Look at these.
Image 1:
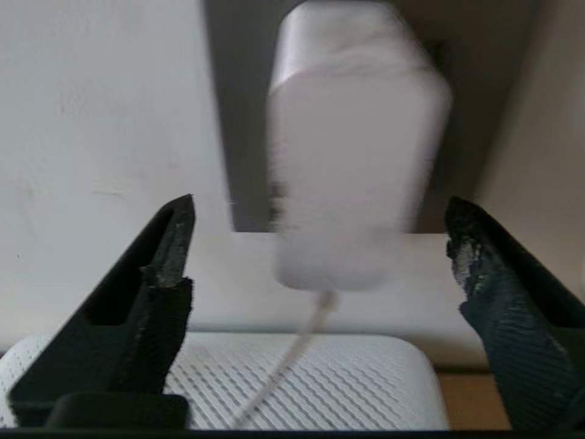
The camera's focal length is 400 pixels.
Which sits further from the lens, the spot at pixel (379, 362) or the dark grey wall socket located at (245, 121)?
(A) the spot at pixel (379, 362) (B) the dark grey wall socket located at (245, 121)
A
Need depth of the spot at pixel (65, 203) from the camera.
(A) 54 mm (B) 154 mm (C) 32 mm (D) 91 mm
B
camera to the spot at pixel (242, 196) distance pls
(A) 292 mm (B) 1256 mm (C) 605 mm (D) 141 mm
D
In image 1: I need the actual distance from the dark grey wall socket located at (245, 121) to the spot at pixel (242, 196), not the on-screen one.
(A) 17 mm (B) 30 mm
B
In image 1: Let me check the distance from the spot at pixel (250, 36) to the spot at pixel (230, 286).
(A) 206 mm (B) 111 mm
B
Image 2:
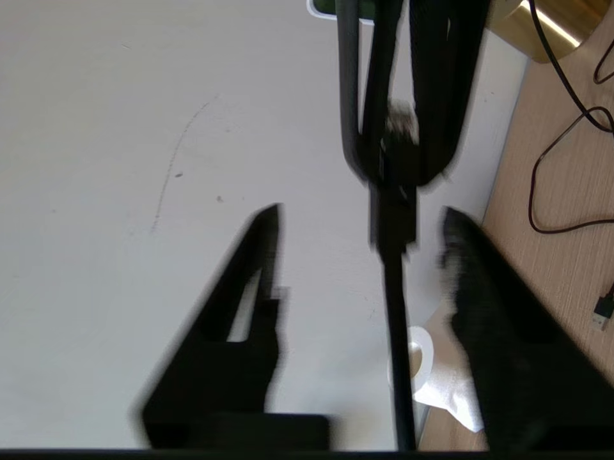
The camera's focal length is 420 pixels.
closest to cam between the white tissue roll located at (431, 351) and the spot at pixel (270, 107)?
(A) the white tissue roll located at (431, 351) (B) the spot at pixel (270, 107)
A
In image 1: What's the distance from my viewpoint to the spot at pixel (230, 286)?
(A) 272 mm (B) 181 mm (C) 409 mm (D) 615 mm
B
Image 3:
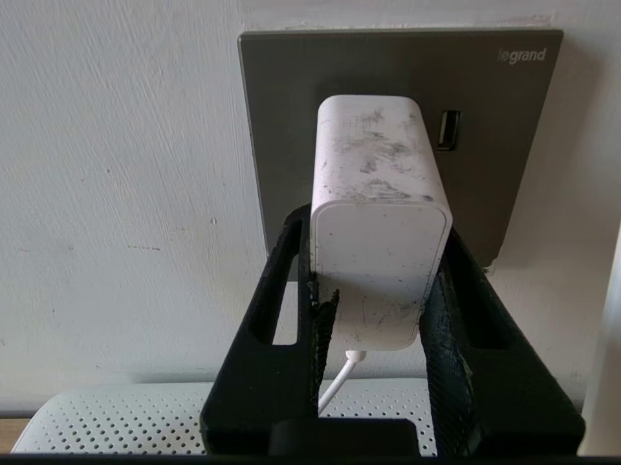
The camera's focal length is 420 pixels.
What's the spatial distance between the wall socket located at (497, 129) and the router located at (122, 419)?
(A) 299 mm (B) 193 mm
B
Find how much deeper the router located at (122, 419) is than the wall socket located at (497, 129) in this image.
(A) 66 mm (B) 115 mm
A
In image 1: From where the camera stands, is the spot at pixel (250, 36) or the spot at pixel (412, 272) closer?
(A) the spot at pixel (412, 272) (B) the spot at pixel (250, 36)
B
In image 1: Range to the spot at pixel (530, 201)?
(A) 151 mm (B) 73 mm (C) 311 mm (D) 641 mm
A
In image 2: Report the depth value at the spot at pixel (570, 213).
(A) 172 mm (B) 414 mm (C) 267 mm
B
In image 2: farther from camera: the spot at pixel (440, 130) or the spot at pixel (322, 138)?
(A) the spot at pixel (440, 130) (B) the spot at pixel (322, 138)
B
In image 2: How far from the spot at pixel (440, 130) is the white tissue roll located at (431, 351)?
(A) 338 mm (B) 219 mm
A
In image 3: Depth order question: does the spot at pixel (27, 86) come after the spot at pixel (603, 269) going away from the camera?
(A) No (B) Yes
A
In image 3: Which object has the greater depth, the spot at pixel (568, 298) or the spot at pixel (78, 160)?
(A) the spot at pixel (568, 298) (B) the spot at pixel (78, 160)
A
